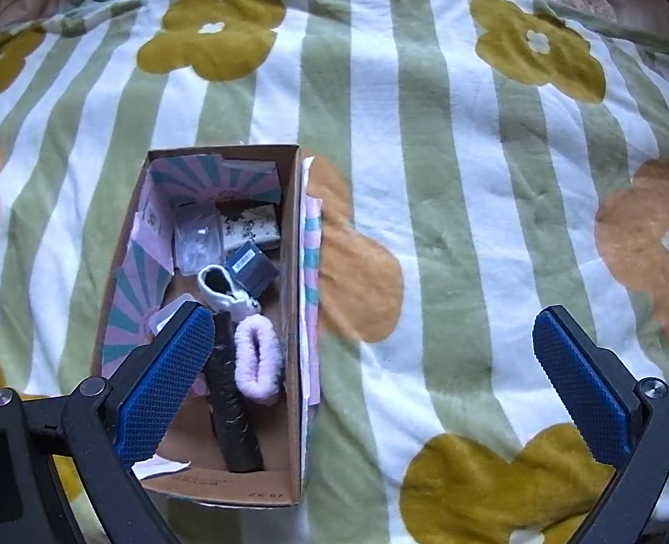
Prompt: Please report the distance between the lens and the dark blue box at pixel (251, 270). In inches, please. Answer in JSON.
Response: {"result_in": 14.7}

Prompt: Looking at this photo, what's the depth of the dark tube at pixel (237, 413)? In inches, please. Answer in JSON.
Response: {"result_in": 12.6}

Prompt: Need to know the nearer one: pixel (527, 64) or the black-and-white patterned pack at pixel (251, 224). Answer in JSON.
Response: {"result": "black-and-white patterned pack at pixel (251, 224)"}

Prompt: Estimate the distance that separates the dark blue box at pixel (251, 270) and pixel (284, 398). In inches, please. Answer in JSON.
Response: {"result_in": 5.1}

